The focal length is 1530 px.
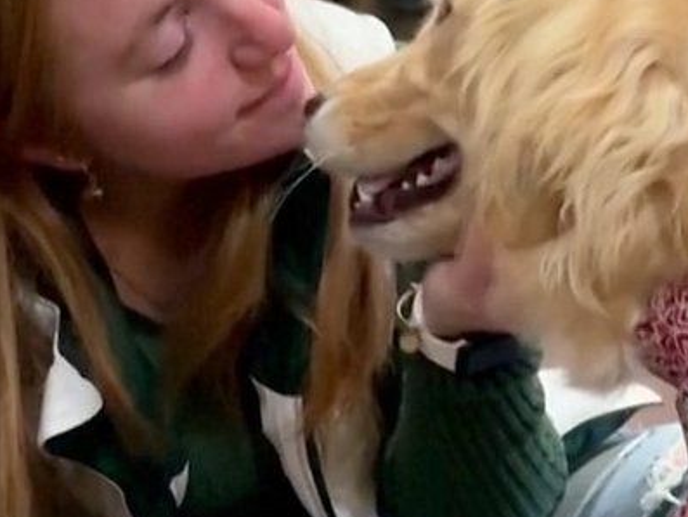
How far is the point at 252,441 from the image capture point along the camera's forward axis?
45.3 inches

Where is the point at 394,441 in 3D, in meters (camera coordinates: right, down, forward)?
(0.04, 0.13, 1.12)

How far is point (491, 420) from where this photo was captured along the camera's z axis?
1040 millimetres

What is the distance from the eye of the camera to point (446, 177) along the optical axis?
937 mm

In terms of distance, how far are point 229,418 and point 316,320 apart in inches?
4.0

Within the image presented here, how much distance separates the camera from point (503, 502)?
109 cm

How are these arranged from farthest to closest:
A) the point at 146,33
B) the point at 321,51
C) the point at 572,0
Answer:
1. the point at 321,51
2. the point at 146,33
3. the point at 572,0

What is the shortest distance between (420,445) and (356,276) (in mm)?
127

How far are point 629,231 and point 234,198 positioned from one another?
15.5 inches

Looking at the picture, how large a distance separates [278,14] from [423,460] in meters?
0.33

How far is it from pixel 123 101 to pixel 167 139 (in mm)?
37

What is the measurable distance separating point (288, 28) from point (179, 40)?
7 centimetres

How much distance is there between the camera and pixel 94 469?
107 centimetres

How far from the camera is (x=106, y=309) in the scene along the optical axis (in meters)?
1.07

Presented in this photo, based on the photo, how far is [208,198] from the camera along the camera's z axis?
1.13 meters

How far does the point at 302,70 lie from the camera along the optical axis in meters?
1.07

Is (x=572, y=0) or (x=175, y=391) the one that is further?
(x=175, y=391)

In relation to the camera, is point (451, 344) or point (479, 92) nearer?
point (479, 92)

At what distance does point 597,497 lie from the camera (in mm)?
1270

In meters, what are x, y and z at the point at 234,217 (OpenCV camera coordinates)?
(-0.08, -0.03, 1.10)

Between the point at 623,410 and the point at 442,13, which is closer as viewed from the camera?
the point at 442,13

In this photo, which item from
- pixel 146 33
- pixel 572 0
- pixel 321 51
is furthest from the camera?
pixel 321 51

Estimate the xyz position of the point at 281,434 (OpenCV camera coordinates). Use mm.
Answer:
(-44, 127, 1128)
